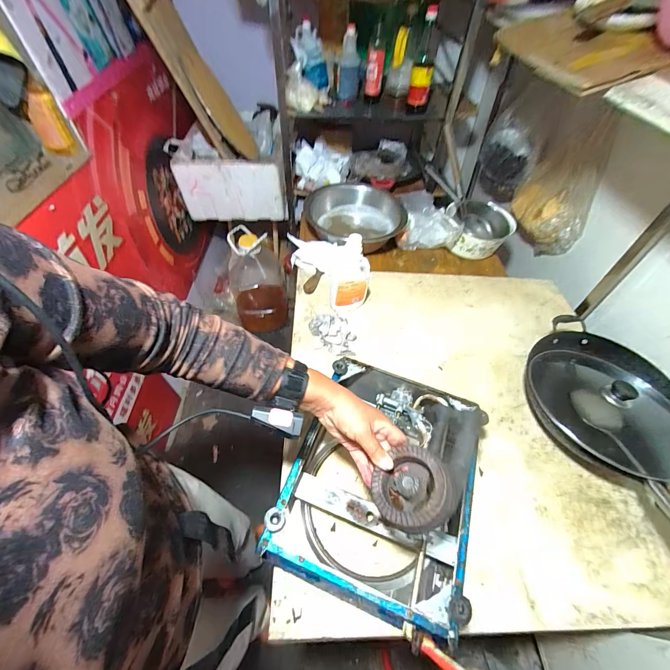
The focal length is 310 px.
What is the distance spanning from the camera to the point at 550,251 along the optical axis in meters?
1.08

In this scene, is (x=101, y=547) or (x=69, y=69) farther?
(x=69, y=69)

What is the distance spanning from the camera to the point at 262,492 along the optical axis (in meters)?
1.25

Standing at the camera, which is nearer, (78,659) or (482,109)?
(78,659)

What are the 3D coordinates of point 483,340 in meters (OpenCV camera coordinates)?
(0.386, 0.013, 0.810)

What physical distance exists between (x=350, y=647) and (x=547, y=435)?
93.3 cm

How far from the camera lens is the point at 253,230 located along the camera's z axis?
4.952 ft

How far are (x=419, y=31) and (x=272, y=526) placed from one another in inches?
63.87

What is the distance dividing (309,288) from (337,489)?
0.52 m

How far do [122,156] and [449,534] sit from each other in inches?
53.82

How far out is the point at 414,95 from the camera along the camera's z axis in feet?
3.87

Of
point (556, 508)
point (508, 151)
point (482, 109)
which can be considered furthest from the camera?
point (482, 109)

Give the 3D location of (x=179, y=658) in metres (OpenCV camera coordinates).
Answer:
(-0.156, 0.325, 0.313)

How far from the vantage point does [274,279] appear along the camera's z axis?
1.66 m

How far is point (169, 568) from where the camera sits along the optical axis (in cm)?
28.6

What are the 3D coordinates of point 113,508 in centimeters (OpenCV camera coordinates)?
(-14.5, 11.3, 20.3)

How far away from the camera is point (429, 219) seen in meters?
0.98

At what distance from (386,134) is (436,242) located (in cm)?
67.0

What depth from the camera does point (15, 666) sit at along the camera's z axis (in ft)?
0.49

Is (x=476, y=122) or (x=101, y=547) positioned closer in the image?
(x=101, y=547)

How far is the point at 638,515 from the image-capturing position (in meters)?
0.58

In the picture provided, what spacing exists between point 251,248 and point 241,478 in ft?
3.21

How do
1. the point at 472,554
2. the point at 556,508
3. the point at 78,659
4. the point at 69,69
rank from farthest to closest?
the point at 69,69, the point at 556,508, the point at 472,554, the point at 78,659
